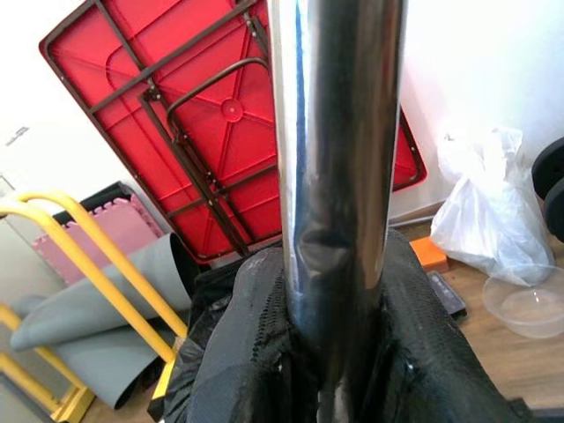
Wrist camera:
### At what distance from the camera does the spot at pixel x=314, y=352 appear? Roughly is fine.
I'd estimate 7 centimeters.

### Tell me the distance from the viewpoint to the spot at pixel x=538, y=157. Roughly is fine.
Its depth is about 92 centimeters.

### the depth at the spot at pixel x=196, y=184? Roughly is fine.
Looks like 113 centimeters.

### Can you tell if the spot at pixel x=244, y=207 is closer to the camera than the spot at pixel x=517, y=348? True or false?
false

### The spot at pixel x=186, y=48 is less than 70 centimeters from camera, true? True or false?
false

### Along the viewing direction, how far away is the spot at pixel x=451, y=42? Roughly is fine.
I'd estimate 95 centimeters.

